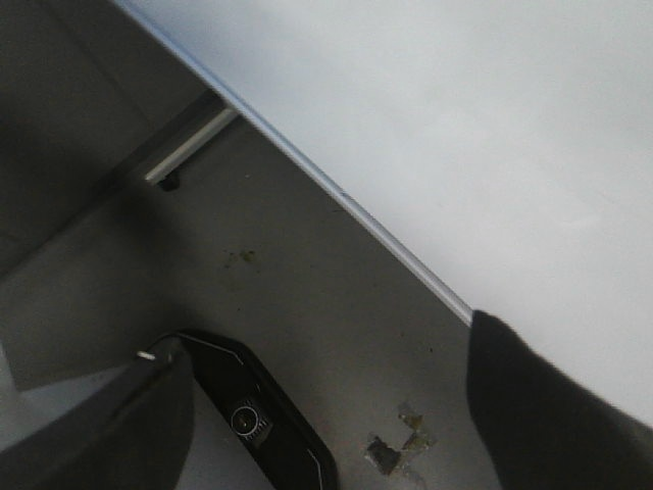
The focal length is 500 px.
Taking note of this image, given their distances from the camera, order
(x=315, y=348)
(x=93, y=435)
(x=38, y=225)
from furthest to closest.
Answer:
1. (x=38, y=225)
2. (x=315, y=348)
3. (x=93, y=435)

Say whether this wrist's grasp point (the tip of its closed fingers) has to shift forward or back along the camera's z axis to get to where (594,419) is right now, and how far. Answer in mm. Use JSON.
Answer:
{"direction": "back", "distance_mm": 41}

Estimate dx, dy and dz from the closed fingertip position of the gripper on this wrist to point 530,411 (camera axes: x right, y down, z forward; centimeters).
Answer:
(3.2, -0.2, -3.1)

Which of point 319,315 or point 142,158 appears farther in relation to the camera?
point 142,158

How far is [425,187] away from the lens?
42.0 centimetres

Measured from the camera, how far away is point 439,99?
377 millimetres

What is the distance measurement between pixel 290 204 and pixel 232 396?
465 mm

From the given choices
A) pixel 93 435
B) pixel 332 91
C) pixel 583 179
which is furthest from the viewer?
pixel 332 91

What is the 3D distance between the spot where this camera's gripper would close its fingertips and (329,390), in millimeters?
962

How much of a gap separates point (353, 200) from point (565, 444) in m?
0.42

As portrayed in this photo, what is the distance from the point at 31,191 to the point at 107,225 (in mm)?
197

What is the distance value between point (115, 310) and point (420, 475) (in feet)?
2.41

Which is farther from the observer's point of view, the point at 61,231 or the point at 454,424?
the point at 61,231

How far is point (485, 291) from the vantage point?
1.379 ft

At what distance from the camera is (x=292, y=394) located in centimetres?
104.0

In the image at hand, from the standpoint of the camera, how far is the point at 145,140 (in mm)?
1177

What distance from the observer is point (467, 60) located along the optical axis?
348mm

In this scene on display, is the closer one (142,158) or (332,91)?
(332,91)

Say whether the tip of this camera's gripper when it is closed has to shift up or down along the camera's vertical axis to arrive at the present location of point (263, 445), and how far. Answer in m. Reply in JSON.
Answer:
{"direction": "down", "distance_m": 0.340}

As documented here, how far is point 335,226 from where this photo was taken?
116.2 centimetres

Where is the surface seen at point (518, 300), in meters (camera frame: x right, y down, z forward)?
(0.155, 0.053, 0.401)

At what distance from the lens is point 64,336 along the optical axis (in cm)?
113.2

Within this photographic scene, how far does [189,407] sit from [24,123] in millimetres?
991

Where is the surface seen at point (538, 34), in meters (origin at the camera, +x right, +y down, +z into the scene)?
(0.131, -0.122, 0.310)

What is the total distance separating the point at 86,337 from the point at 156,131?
0.49 meters

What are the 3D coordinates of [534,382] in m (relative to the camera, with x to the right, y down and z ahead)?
(0.036, 0.025, 0.086)

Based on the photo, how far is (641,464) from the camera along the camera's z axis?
63 mm
